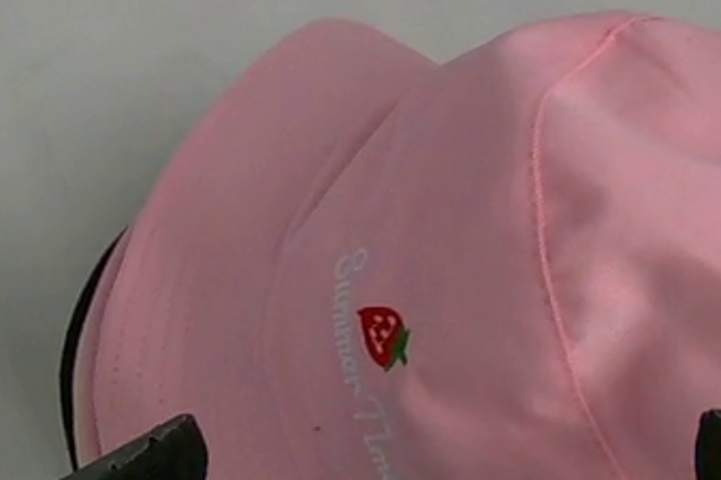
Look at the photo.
> Which way do you shift the gripper sideways to narrow the gap between it and the small strawberry embroidery?
Left.
> What should the robot do to move the small strawberry embroidery seen at [380, 323] to where the pink fabric bucket hat seen at [446, 301] is? Give the distances along the camera's left/right, up/down and forward/back. Measure in mm.
Right: 15 mm, up: 5 mm, back: 13 mm.
